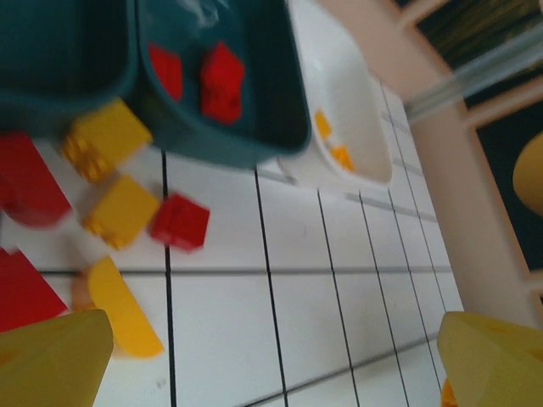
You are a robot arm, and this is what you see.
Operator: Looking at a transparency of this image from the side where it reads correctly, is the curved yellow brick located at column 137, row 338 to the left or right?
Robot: left
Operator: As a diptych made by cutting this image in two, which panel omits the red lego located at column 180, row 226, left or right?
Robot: right
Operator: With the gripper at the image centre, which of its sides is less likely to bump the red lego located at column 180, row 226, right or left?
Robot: right
